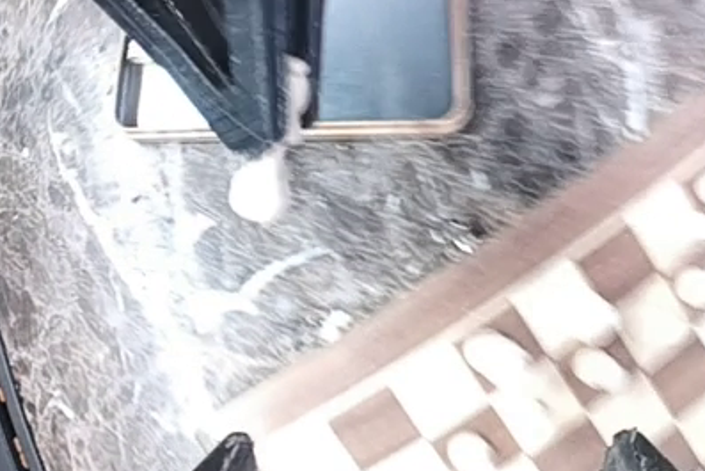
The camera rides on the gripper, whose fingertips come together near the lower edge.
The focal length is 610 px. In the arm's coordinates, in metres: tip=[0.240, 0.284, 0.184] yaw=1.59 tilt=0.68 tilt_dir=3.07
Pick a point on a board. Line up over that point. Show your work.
Board: pixel (412, 317)
Spot straight below the gripper: (409, 370)
Gap right in the image: about 0.001 m
Gap up in the image: about 0.022 m
Image right, in the arm's axes = (cos(yaw), sin(yaw)) = (cos(1.59), sin(1.59)) = (-0.019, 1.000)
Image up, in the arm's axes = (-sin(yaw), cos(yaw)) = (-1.000, -0.019)
Move = gap right * image right + gap up * image up = 0.001 * (-0.019, 1.000) + 0.022 * (-1.000, -0.019) = (-0.022, 0.001) m
New position = tip + move = (0.240, 0.284) + (-0.022, 0.001) = (0.218, 0.285) m
Distance to move = sqrt((-0.022)^2 + 0.001^2) = 0.022 m
Lined up before moving (within 0.02 m)? 0.022 >= 0.02, so no
